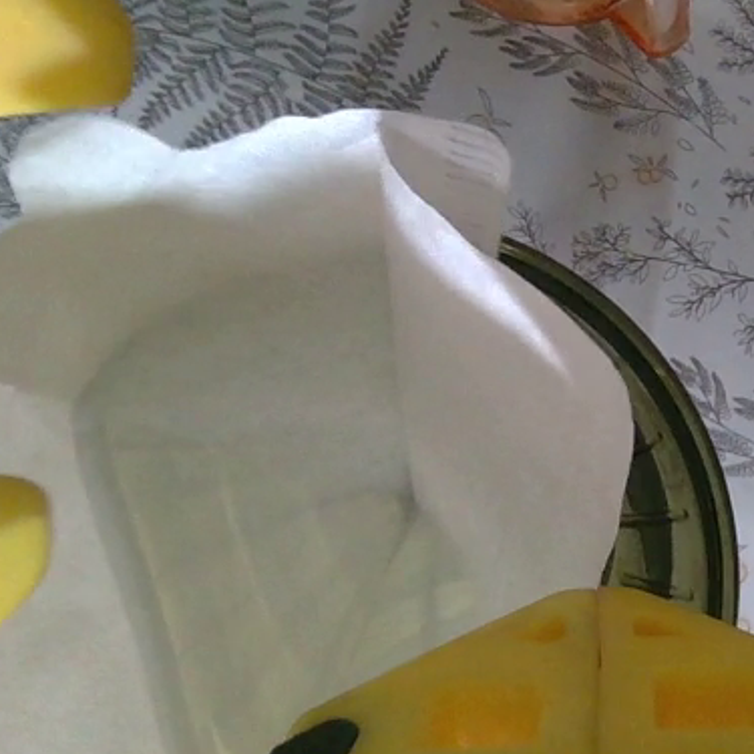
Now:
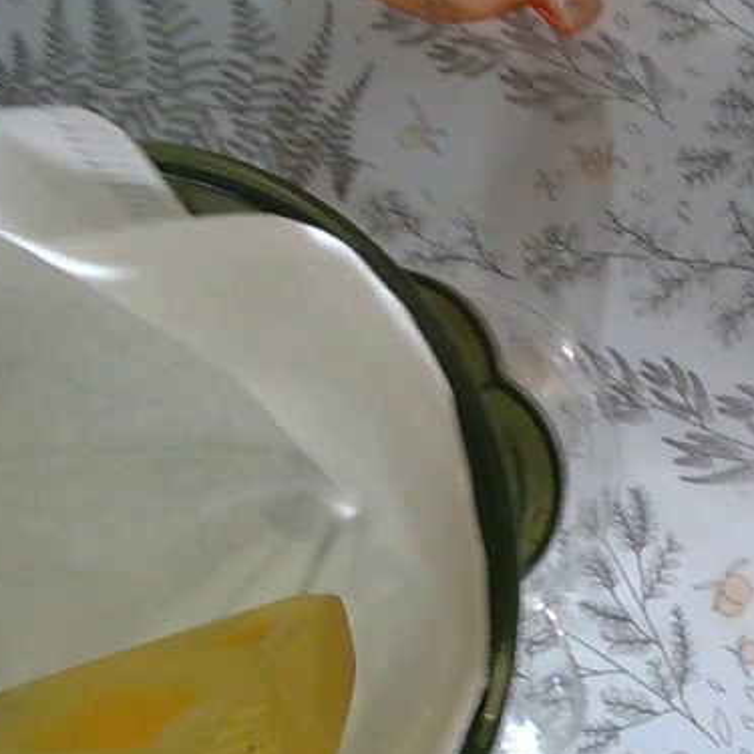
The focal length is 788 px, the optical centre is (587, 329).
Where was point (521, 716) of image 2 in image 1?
hidden
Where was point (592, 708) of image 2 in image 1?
hidden
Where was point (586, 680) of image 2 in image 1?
hidden
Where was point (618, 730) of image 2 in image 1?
hidden
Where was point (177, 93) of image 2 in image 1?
[249, 50]
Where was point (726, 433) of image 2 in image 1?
[739, 431]
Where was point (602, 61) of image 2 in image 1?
[663, 78]
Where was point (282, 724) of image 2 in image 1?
on the gripper
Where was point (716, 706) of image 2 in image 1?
hidden
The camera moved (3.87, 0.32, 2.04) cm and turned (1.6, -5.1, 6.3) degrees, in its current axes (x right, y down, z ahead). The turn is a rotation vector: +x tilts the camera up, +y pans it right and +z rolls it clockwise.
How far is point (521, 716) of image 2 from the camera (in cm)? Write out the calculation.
Same point in image 1: hidden, so can't triangulate
Depth by eye ≈ 25.7 cm
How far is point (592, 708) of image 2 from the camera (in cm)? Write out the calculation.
Same point in image 1: hidden, so can't triangulate
Depth by eye ≈ 25.5 cm
